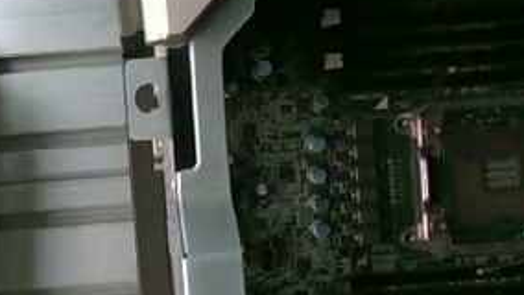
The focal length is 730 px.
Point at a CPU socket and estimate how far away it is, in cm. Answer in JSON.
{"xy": [500, 185], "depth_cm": 35.3}
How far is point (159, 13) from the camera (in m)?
0.209
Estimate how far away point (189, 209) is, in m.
0.214
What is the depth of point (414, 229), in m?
0.353
